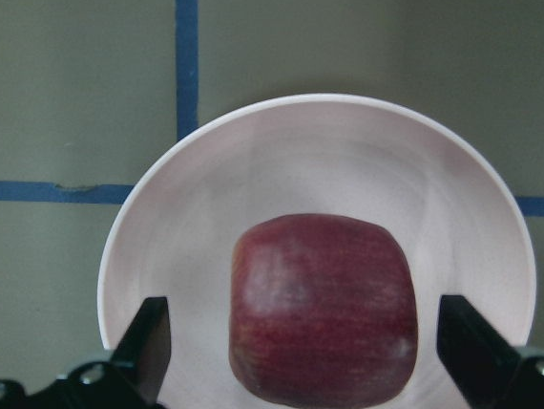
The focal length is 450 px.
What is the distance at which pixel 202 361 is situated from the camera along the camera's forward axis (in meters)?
0.232

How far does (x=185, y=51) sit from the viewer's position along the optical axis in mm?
197

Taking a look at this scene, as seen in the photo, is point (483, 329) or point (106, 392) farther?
point (483, 329)

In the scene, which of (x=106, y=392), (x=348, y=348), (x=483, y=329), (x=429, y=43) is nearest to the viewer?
(x=106, y=392)

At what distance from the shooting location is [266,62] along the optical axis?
19.9 cm

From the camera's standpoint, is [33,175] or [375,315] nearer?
[375,315]

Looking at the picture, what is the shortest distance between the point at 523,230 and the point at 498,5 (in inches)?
3.88

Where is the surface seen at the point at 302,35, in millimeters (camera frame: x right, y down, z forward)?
(13, -74, 196)

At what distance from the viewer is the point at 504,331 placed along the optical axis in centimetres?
21.4

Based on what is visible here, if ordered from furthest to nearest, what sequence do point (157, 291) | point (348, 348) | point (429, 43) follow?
point (157, 291)
point (429, 43)
point (348, 348)

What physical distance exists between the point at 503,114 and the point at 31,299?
251mm

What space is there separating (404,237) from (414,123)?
5.9cm

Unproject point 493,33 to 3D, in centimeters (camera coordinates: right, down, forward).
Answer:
(9.8, -7.5, 19.6)

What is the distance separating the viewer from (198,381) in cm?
23.3

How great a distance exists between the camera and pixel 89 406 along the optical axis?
3.56 inches

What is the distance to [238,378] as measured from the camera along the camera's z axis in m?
0.163

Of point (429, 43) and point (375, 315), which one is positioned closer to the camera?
point (375, 315)

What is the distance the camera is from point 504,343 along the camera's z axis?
113 mm

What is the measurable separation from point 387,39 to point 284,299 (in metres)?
0.125

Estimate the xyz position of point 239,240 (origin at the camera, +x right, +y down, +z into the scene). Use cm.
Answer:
(-1.3, 1.4, 17.4)

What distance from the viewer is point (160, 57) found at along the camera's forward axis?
198 millimetres

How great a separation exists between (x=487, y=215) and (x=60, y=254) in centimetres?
20.4

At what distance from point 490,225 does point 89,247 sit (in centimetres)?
19.1
